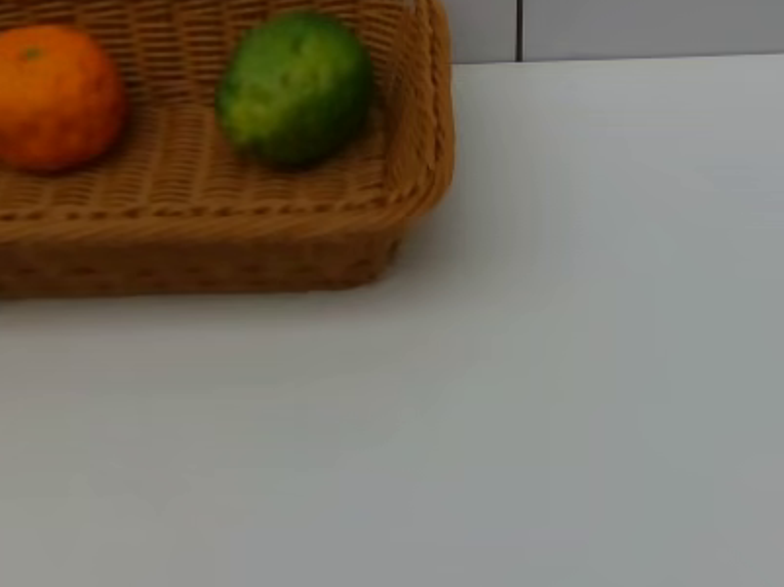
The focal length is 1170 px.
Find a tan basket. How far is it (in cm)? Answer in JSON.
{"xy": [176, 215], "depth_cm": 49.1}
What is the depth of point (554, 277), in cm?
56.1
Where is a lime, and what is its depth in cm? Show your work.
Location: (297, 84)
Opposite edges: (263, 159), (334, 18)
Size in pixels = sqrt((334 - 263)^2 + (159 - 18)^2) = 158 px
Real size: about 7.9 cm
Depth = focal length * real size / size in pixels = 1170 * 7.9 / 158 = 58.5 cm
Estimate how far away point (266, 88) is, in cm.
55.8
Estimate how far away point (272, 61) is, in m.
0.561
